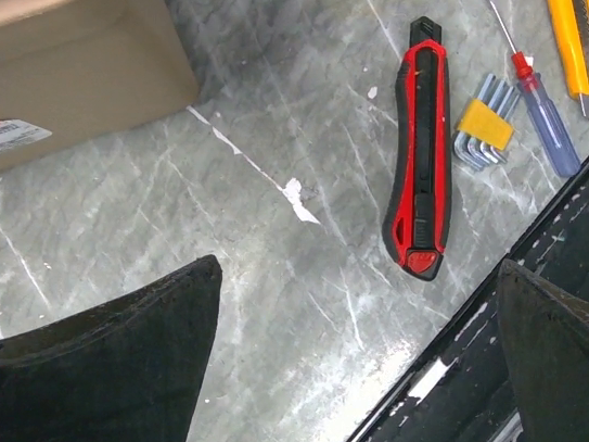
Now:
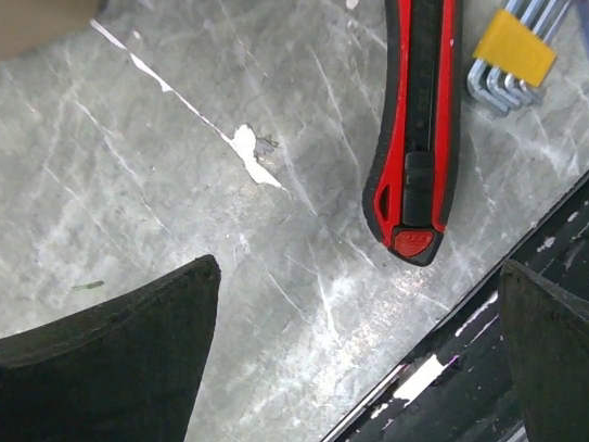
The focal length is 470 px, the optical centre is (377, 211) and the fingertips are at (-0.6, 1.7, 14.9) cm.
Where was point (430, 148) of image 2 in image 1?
[431, 191]
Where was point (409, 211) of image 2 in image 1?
[418, 236]
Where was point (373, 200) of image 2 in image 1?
[392, 229]
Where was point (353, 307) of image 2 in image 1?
[374, 319]
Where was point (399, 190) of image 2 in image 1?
[411, 221]
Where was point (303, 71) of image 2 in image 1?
[337, 140]
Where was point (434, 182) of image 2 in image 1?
[435, 215]
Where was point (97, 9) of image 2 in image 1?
[195, 96]
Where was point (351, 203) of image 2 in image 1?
[373, 236]
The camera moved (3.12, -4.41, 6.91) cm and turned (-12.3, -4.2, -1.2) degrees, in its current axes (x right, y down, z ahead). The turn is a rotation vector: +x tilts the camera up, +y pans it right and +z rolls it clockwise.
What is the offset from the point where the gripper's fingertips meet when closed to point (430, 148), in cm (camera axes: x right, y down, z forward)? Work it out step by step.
In image 1: (431, 191)
Lens distortion: small
Without the rotation = (431, 191) rotated by (12.3, 4.2, 1.2) degrees = (470, 88)
Parallax in y = 88 − 148 = -60 px
Pixels from centre = 88 − 211 = -123 px
Depth = (focal length × move down − pixels from centre × move ahead) / parallax = (470 × (-4.41) − (-123) × 6.91) / (-60) = (-2072.7 − (-849.93)) / (-60) = -1222.77 / (-60) = 20.4 cm
Right of the camera = (x − centre x) × depth / focal length = (430 − 377) × 20.4 / 470 = 2.3 cm
Down from the camera = (y − centre y) × depth / focal length = (148 − 211) × 20.4 / 470 = -2.7 cm
Offset = (right, down, depth) − fingertips = (2.3, -2.7, 20.4) − (-0.6, 1.7, 14.9) = (2.9, -4.4, 5.5) cm
Would closing now pinch that exact spot? no
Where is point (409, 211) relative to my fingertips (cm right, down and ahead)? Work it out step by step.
In image 1: (418, 236)
Lens distortion: small
Without the rotation = (418, 236) rotated by (12.3, 4.2, 1.2) degrees = (454, 135)
Parallax in y = 135 − 211 = -76 px
Pixels from centre = 135 − 211 = -76 px
Depth = (focal length × move down − pixels from centre × move ahead) / parallax = (470 × (-4.41) − (-76) × 6.91) / (-76) = (-2072.7 − (-525.16)) / (-76) = -1547.54 / (-76) = 20.4 cm
Right of the camera = (x − centre x) × depth / focal length = (409 − 377) × 20.4 / 470 = 1.4 cm
Down from the camera = (y − centre y) × depth / focal length = (211 − 211) × 20.4 / 470 = 0.0 cm
Offset = (right, down, depth) − fingertips = (1.4, 0.0, 20.4) − (-0.6, 1.7, 14.9) = (2.0, -1.7, 5.5) cm
Would closing now pinch that exact spot? no
